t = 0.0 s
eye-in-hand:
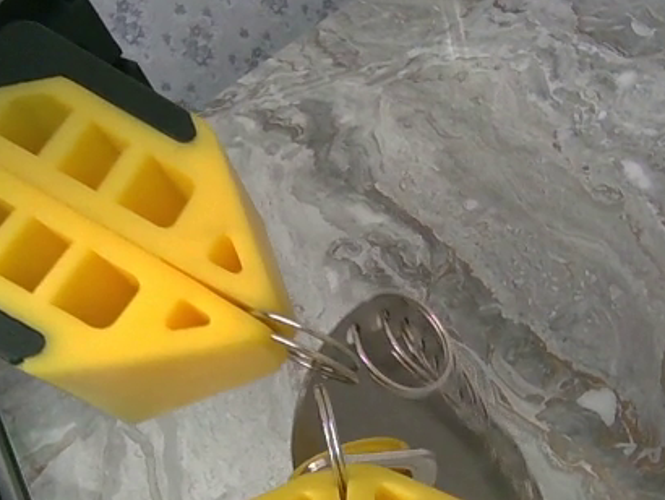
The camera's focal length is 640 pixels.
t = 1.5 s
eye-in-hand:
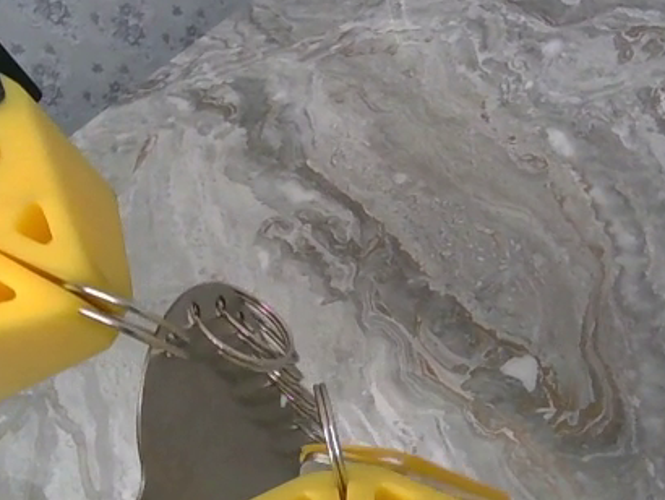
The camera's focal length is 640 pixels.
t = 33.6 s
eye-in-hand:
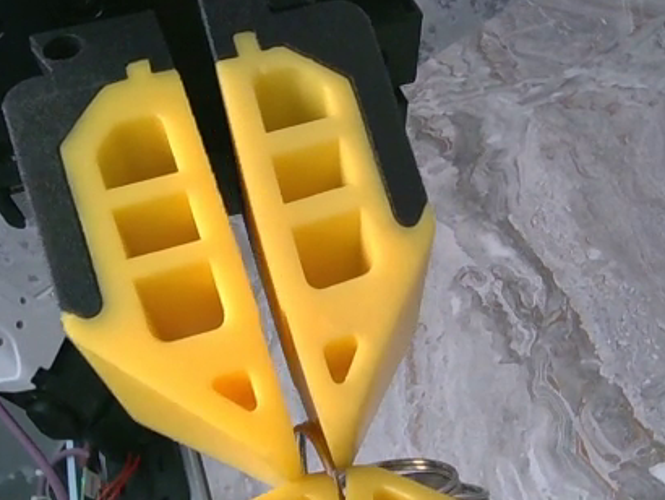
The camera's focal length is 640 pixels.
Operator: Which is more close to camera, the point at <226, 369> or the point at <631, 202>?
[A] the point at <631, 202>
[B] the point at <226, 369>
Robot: [B]
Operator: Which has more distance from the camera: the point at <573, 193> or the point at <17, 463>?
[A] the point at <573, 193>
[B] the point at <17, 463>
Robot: [B]
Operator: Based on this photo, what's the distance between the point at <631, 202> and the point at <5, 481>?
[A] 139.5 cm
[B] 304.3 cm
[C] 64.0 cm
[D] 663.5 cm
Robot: [C]
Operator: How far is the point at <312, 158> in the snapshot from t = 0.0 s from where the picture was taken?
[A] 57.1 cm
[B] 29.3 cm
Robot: [A]
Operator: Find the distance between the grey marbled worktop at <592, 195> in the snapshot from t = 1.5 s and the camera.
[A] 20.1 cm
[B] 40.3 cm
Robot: [B]
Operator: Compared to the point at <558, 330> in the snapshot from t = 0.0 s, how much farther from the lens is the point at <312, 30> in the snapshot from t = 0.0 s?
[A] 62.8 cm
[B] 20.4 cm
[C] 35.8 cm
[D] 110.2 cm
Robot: [C]
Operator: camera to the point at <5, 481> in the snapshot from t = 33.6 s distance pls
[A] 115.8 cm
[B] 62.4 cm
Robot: [B]
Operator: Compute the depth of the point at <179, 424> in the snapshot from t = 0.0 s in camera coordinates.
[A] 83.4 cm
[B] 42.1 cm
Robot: [B]
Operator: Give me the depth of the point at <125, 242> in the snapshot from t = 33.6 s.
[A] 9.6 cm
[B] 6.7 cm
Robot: [A]
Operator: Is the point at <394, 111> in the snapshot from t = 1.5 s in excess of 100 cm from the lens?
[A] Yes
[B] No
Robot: [B]
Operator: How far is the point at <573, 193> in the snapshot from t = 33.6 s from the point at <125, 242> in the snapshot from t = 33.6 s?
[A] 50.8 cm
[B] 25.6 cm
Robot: [A]
